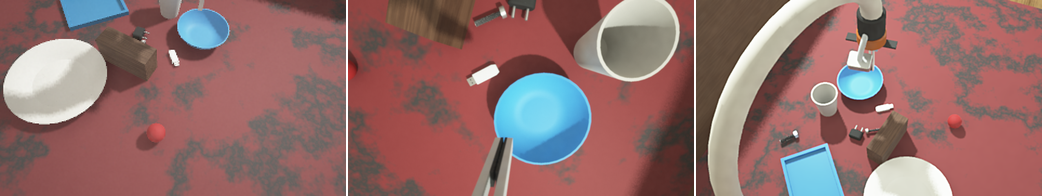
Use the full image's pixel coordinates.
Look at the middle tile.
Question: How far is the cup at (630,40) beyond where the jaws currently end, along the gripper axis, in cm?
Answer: 8.9 cm.

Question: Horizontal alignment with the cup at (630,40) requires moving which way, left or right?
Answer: Right.

